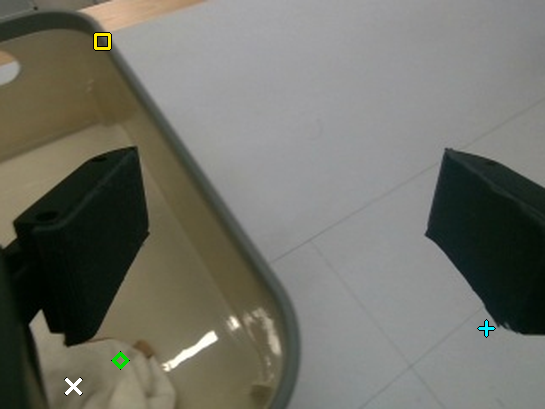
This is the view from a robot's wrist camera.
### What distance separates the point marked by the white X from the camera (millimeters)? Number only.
147

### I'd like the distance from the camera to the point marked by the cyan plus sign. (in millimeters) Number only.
213

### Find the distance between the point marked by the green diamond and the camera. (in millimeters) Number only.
173

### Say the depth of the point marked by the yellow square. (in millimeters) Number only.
215

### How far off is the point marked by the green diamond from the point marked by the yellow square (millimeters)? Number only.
177

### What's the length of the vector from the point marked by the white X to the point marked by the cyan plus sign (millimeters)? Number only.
213

